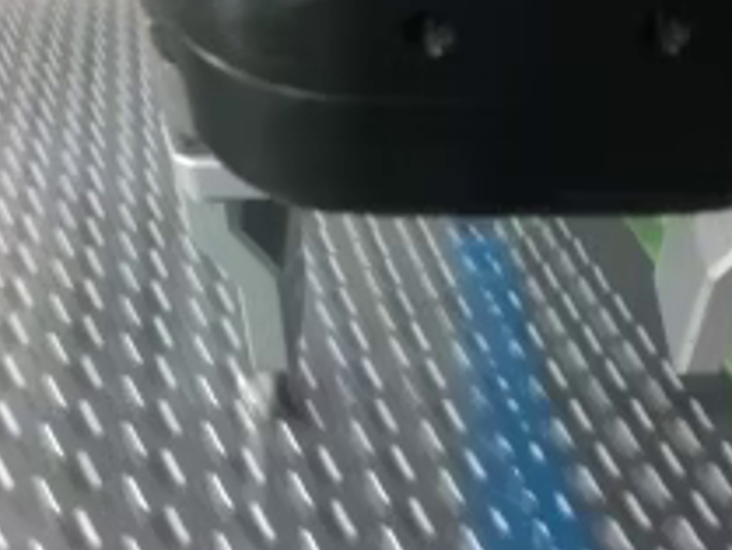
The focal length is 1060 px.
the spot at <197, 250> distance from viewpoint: 37 cm.
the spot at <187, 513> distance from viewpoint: 26 cm.
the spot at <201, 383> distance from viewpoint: 30 cm.
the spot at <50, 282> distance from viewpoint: 34 cm.
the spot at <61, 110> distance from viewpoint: 45 cm.
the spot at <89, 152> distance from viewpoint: 42 cm.
